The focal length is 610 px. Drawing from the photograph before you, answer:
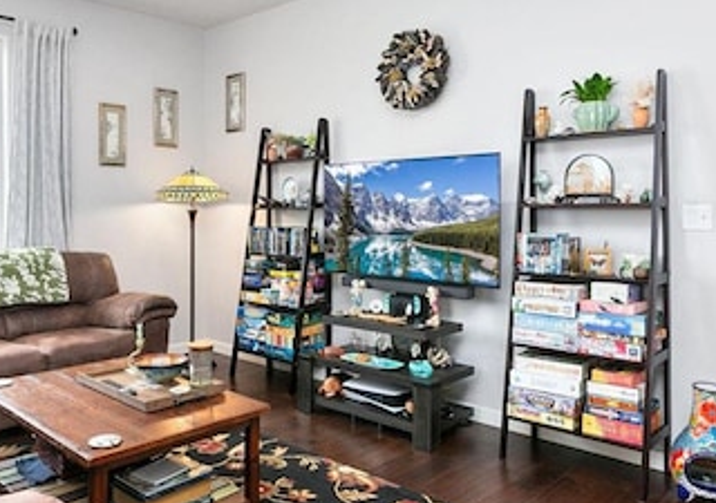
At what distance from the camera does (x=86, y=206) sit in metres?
4.37

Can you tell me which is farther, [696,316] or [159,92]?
[159,92]

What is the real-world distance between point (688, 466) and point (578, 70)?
6.15 ft

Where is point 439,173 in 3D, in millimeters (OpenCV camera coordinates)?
(437, -447, 3506)

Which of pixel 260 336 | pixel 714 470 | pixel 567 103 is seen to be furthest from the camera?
pixel 260 336

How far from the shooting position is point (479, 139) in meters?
3.56

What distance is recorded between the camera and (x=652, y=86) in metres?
2.95

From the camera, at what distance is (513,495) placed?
8.91ft

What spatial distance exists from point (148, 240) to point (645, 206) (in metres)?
3.54

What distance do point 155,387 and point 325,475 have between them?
0.91 meters

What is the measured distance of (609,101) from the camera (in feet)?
10.2

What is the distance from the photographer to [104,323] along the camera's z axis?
3.77 metres

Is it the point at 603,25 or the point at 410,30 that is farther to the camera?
the point at 410,30

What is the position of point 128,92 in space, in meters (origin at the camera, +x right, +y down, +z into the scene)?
(-1.81, -1.25, 4.58)

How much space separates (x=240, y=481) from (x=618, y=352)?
5.59ft

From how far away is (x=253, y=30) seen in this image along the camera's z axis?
4.74 m

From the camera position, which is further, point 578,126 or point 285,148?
point 285,148

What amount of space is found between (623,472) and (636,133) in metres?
1.55

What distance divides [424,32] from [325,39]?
0.85 meters

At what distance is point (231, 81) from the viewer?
490 cm

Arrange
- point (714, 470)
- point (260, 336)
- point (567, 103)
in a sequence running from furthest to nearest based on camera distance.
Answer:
point (260, 336), point (567, 103), point (714, 470)

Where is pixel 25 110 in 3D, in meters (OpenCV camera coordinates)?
(-2.27, -0.96, 3.90)

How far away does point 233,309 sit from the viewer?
4921mm
